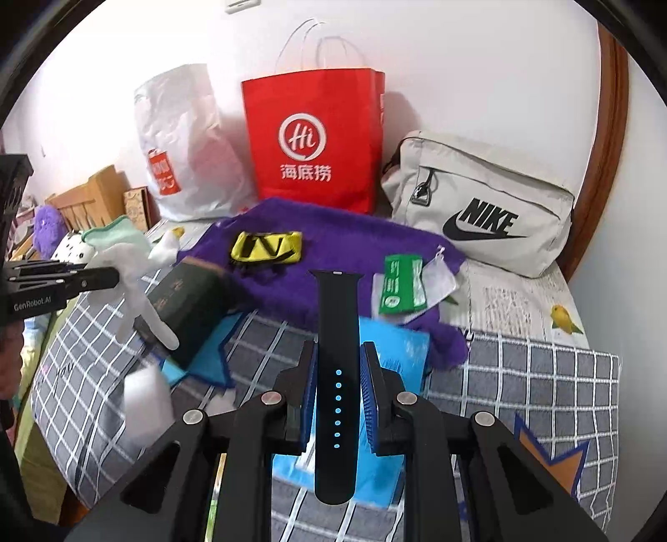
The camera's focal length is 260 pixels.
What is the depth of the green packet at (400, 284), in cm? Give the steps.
Physical span ≈ 4.9 cm
Edges: (383, 284), (422, 284)
Span in the image = 422 − 383 = 39 px
Distance from the camera = focal length × physical span ÷ span in the image = 260 × 4.9 ÷ 39 = 32.7 cm
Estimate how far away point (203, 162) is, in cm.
38.2
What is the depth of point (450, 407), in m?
0.215
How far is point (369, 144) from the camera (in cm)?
35.6
